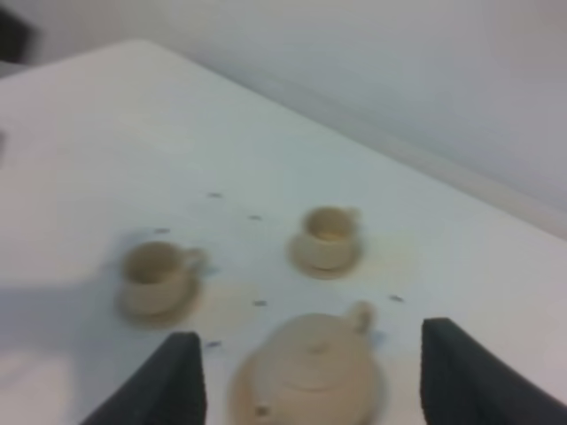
<question>If I put my fingers on the left side of the brown teapot at <310, 376>, from the camera's view, are they between the brown teapot at <310, 376> and the teacup at <155, 266>?</question>
<answer>yes</answer>
<question>If a robot sorting these two by position mixed up its rule and ordered them right-to-left instead of left-to-right, which comes first, the teacup at <155, 266> or the brown teapot at <310, 376>?</question>
<answer>the brown teapot</answer>
<question>Counting pixel rows from the top of the image, which of the teacup at <155, 266> or the brown teapot at <310, 376> has the higher row index?</question>
<answer>the brown teapot</answer>
